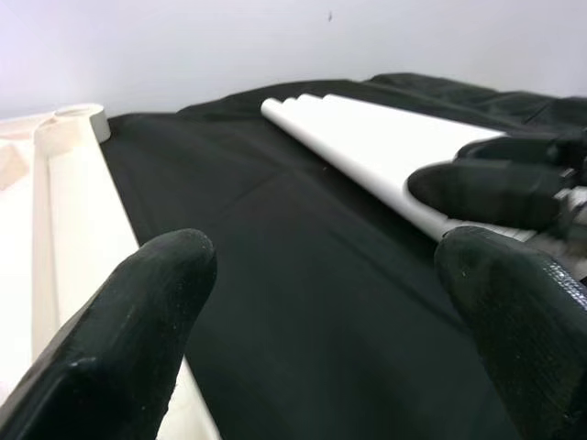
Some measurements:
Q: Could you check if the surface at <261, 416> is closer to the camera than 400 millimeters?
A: yes
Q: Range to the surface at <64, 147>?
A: 389 millimeters
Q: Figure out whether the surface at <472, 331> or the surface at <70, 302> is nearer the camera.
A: the surface at <472, 331>
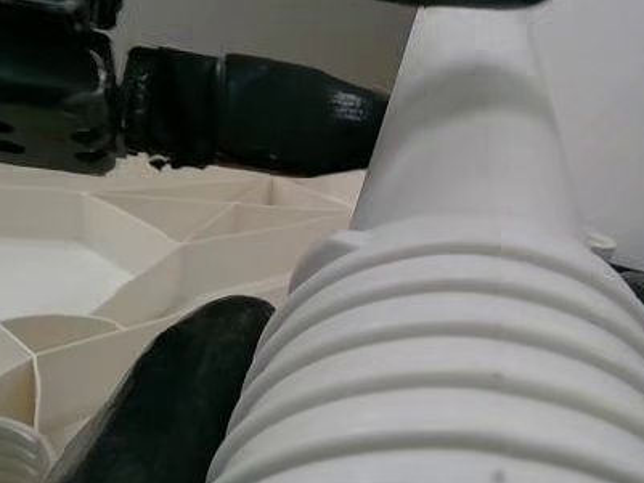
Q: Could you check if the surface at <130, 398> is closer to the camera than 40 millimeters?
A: no
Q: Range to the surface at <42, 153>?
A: 123 millimeters
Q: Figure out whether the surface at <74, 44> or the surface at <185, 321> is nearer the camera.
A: the surface at <185, 321>
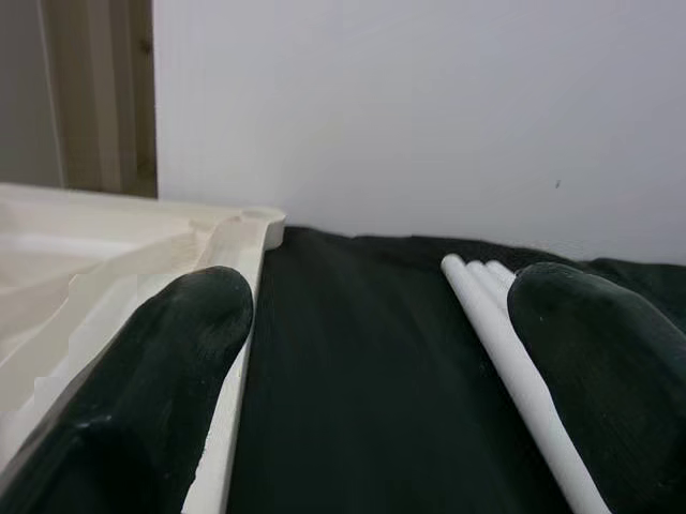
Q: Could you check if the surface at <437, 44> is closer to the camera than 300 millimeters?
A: no
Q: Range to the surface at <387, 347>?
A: 354 millimeters
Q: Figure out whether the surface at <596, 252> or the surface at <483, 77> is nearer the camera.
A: the surface at <483, 77>
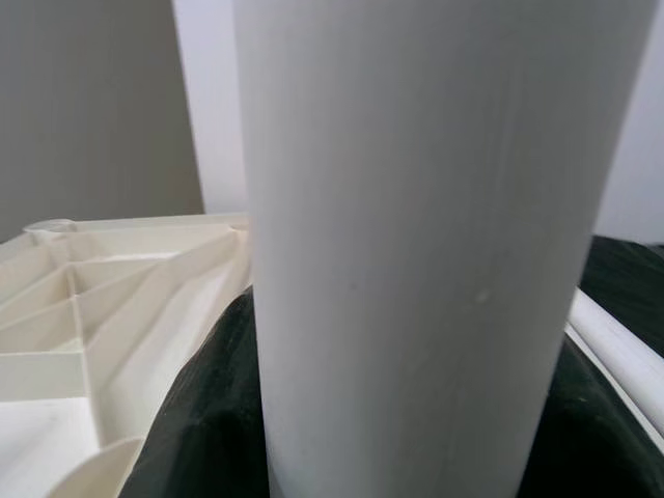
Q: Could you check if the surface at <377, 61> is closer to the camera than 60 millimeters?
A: yes
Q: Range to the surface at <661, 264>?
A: 410 millimeters
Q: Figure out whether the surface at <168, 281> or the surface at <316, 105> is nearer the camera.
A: the surface at <316, 105>
